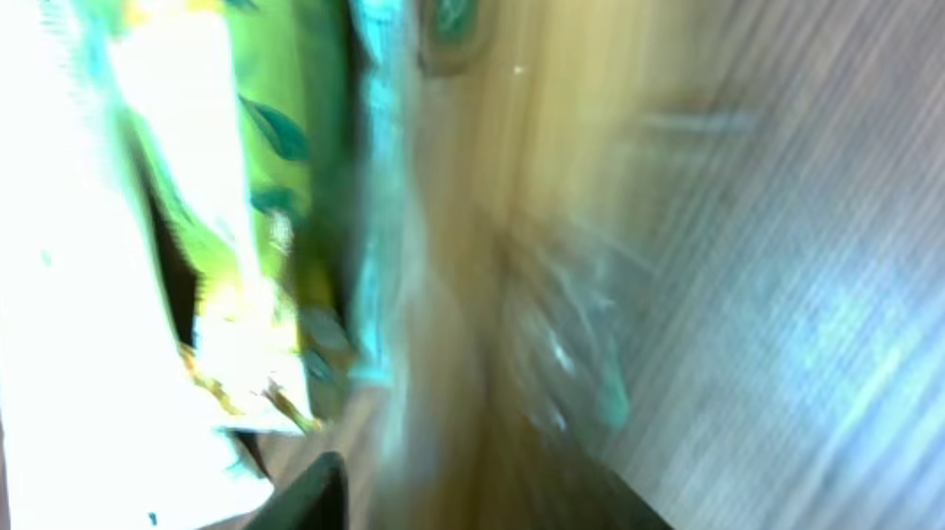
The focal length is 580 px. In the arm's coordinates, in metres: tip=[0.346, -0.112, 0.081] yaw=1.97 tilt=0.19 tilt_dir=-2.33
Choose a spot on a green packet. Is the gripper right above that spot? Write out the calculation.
Green packet: pixel (226, 32)
Where the gripper would land: (479, 318)
Offset right in the image: about -0.057 m
Offset up in the image: about 0.079 m
Image right, in the arm's axes = (cos(yaw), sin(yaw)) = (cos(1.97), sin(1.97)) = (-0.389, 0.921)
Image up, in the arm's axes = (-sin(yaw), cos(yaw)) = (-0.921, -0.389)
Move = offset right * image right + offset up * image up = -0.057 * (-0.389, 0.921) + 0.079 * (-0.921, -0.389) = (-0.051, -0.083) m
Target = tip + move = (0.346, -0.112) + (-0.051, -0.083) = (0.295, -0.195) m
Length of the move = sqrt((-0.051)^2 + (-0.083)^2) = 0.097 m
Lined up (within 0.02 m)? 0.097 >= 0.02, so no
